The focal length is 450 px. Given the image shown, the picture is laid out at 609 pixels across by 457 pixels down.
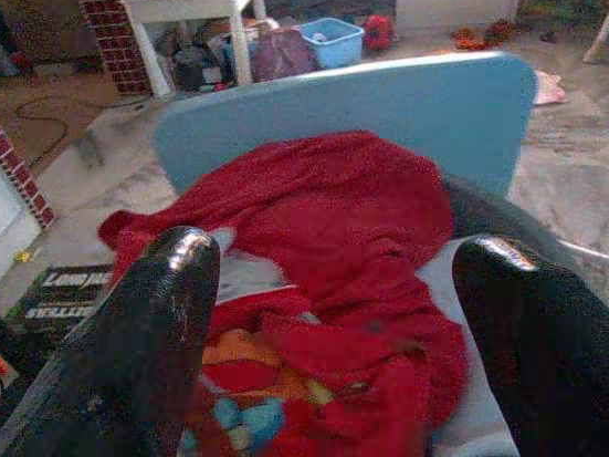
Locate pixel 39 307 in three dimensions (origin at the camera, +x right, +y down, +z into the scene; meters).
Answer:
(-0.538, 0.159, 0.902)

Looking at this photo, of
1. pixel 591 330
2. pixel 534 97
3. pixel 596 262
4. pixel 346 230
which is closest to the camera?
pixel 591 330

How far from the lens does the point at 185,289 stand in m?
0.077

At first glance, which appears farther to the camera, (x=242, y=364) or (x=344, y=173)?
(x=344, y=173)

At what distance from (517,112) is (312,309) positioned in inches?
12.64

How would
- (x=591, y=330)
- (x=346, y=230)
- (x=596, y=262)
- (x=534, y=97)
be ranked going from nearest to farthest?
(x=591, y=330), (x=346, y=230), (x=534, y=97), (x=596, y=262)

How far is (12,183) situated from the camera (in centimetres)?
122.1

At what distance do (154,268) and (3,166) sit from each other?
1.365 metres

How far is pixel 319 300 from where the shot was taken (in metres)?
0.269

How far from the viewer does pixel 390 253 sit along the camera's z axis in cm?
30.8

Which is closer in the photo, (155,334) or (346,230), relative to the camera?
(155,334)

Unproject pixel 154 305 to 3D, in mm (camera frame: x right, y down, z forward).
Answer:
(-23, 12, 67)

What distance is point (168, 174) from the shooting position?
44.0 centimetres

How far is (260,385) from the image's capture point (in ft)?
0.720

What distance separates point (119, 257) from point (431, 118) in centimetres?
31.5

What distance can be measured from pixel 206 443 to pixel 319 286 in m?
0.109

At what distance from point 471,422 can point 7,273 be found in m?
1.322

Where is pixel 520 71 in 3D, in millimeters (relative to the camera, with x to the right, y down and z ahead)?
(209, -152, 422)

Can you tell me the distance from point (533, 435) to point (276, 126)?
15.04 inches

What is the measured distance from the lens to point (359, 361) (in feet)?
0.743

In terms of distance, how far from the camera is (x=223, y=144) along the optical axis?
1.401 feet

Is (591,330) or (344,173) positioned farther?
(344,173)

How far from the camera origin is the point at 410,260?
298 millimetres
